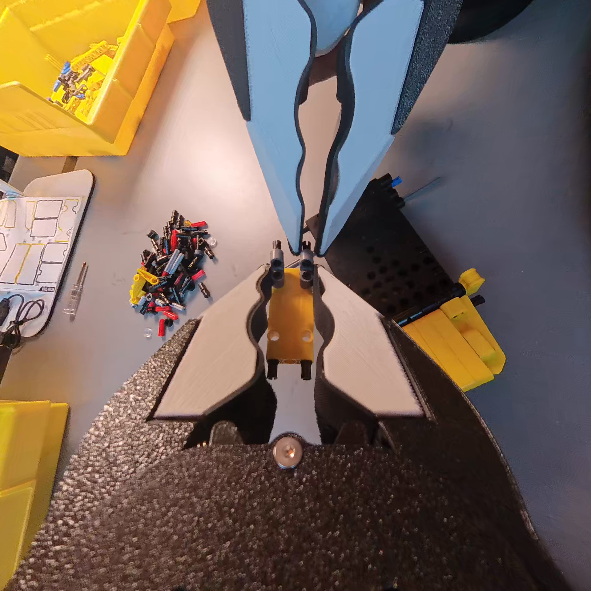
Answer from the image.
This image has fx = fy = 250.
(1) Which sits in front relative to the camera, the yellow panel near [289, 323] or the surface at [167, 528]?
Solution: The surface at [167, 528].
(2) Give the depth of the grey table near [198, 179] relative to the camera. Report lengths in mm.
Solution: 265 mm.
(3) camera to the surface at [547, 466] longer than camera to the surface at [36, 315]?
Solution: No.
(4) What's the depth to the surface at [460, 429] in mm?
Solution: 60 mm.
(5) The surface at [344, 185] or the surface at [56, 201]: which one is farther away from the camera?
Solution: The surface at [56, 201].
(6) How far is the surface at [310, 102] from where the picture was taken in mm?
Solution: 237 mm.
